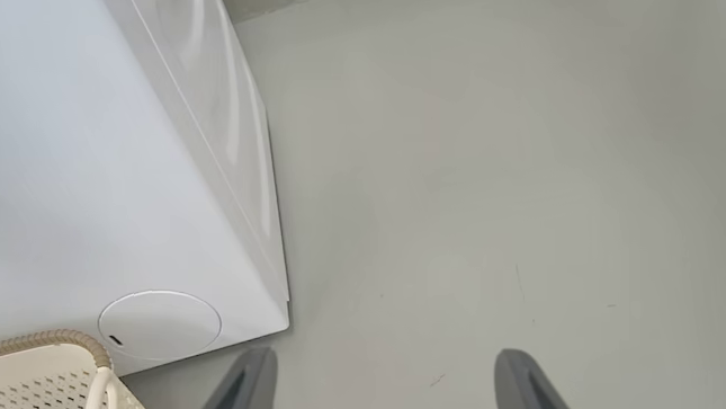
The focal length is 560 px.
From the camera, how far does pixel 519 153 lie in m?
0.643

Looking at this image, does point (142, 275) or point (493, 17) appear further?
point (493, 17)

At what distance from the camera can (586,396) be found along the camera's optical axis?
0.430m

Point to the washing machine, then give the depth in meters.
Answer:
[75, 150], 0.352 meters

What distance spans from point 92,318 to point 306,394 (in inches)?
7.64

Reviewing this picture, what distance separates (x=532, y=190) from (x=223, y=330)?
350 mm

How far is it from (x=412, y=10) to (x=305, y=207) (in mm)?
441

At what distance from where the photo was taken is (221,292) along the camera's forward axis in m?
0.464

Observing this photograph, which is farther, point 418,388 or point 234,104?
point 234,104

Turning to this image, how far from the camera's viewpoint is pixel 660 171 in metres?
0.577

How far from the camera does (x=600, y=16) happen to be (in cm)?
80.1

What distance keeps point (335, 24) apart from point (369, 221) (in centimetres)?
46.6

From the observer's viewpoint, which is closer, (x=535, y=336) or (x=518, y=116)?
(x=535, y=336)

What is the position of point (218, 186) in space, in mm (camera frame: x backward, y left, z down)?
(-411, 106, -12)

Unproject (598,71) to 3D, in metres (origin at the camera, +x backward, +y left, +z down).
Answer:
(-0.717, -0.294, -0.165)

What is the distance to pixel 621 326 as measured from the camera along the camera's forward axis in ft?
1.526

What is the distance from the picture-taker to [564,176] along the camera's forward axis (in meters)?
0.603

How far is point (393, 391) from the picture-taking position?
470 millimetres
